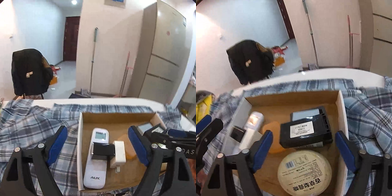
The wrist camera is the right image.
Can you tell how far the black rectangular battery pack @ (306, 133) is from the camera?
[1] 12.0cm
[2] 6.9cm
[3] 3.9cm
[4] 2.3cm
[1] 12.0cm
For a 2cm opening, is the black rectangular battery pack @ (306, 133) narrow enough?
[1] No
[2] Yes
[1] No
